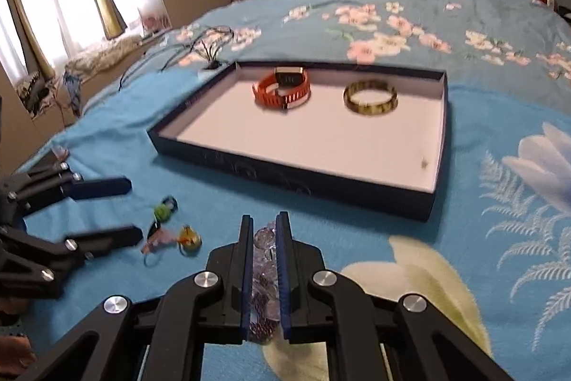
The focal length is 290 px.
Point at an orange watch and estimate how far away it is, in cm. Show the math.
Pixel: (290, 79)
Opposite edges: (256, 101), (308, 74)
Size in pixels = sqrt((308 - 256)**2 + (101 - 74)**2) = 59 px
Real size ~ 7.2 cm
Distance = focal length * real size / size in pixels = 290 * 7.2 / 59 = 35.4 cm
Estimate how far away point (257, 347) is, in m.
0.14
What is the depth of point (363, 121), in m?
0.28
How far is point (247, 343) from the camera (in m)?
0.15
